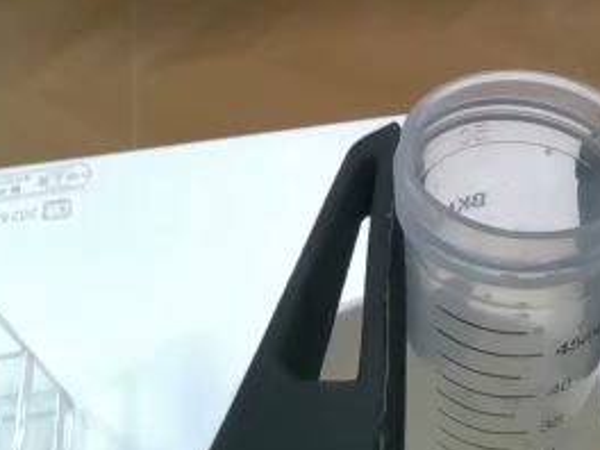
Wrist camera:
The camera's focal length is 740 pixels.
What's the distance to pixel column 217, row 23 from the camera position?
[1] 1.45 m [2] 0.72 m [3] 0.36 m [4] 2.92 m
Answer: [1] 1.45 m
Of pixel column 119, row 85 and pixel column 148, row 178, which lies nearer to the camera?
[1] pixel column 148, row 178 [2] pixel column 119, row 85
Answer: [1] pixel column 148, row 178
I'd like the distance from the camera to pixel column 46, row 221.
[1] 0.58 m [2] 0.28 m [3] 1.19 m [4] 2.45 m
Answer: [2] 0.28 m
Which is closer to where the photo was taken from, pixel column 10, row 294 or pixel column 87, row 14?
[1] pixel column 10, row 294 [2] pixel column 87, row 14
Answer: [1] pixel column 10, row 294
